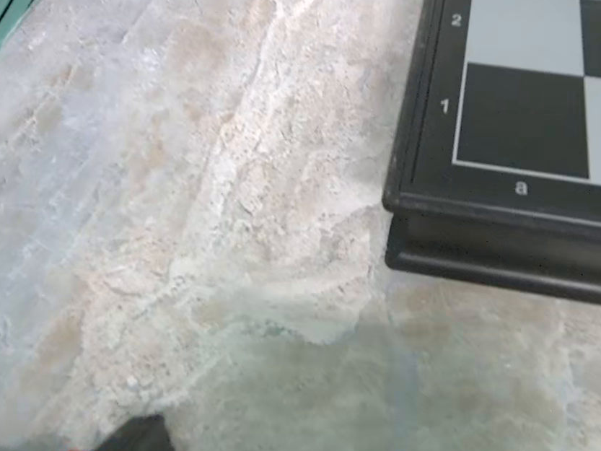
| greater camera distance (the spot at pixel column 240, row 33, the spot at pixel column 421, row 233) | The spot at pixel column 240, row 33. |
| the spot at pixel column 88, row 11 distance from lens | 29 cm. |
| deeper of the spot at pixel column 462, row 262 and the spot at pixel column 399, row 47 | The spot at pixel column 399, row 47. |
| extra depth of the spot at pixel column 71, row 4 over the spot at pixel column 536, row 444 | 14 cm. |
